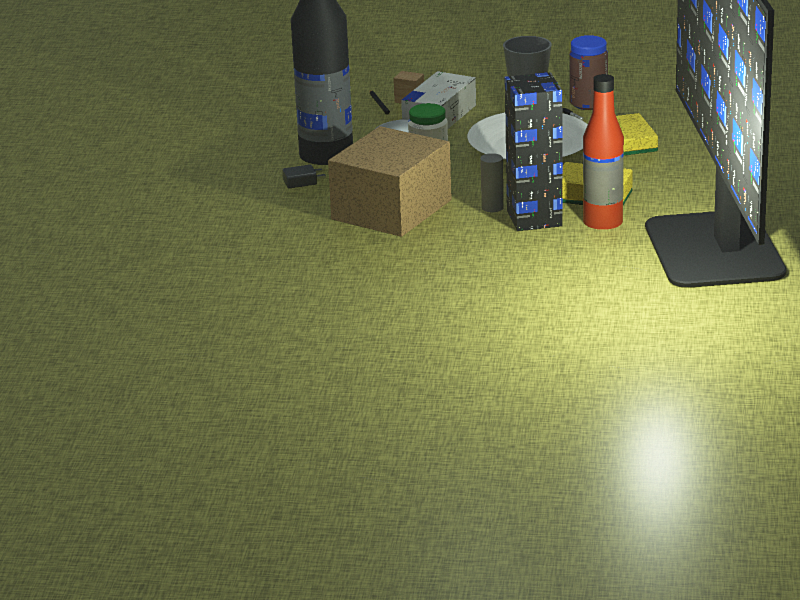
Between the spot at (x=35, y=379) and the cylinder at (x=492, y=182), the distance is 0.79 m.
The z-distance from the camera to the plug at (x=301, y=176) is 3.53 m.
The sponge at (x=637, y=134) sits 3.60 m from the camera.
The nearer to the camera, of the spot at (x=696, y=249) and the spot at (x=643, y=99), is the spot at (x=696, y=249).
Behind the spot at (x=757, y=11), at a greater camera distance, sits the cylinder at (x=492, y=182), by 0.52 m.
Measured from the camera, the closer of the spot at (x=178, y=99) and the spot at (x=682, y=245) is the spot at (x=682, y=245).
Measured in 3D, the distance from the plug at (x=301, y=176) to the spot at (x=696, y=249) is 0.65 m.
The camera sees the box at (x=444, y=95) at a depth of 3.71 m.
